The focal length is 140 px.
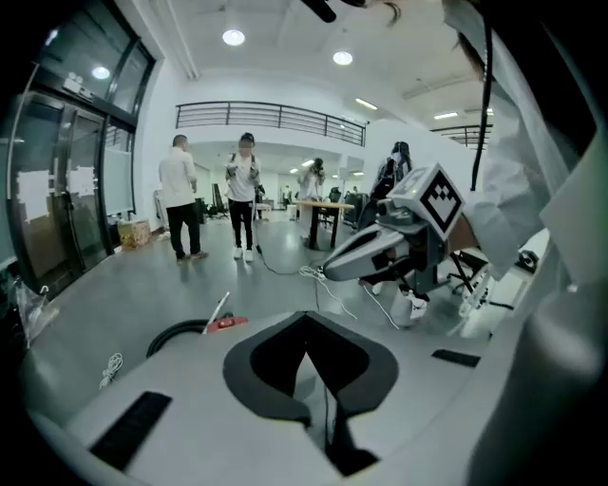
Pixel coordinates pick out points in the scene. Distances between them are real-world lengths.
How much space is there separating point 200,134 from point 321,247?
4.373 metres

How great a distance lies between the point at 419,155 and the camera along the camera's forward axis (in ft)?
10.142

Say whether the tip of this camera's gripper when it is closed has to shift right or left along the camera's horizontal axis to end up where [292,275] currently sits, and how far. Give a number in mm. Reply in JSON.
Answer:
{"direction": "left", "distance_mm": 148}

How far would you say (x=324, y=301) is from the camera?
1.219 m

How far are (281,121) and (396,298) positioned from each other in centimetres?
510.5

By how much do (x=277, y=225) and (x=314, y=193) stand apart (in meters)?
1.797

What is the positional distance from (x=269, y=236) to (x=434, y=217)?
2986 mm

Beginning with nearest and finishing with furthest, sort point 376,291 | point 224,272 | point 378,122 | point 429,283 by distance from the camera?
point 429,283 → point 376,291 → point 224,272 → point 378,122

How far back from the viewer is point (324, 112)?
3920mm

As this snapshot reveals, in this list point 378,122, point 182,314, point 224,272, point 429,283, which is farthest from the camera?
point 378,122

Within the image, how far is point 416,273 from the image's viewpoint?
0.515ft

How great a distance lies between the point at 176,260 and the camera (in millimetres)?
1645

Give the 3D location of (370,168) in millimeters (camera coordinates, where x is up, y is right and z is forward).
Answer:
(2645, 2350, 4563)

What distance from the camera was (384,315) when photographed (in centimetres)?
103.6

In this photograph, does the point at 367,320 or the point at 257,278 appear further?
the point at 257,278

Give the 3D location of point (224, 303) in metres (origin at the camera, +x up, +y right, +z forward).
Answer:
(-0.476, -0.617, 0.979)

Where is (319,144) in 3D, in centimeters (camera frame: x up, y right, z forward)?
(312.0, 48.6, 406.7)

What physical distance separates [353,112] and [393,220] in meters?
6.730

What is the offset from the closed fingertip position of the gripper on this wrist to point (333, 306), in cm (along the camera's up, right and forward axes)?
(-50.3, 24.6, 105.7)

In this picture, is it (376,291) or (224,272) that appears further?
(224,272)

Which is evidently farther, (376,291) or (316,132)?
(316,132)

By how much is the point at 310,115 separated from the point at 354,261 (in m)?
5.510

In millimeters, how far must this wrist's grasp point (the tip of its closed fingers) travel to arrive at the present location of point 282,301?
1193

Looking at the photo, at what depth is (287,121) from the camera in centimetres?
363.5

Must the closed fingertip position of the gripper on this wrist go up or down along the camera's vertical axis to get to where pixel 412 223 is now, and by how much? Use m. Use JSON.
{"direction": "up", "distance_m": 0.074}

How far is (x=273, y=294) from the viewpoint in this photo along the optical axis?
126.4 cm

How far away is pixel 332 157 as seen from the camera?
15.637 ft
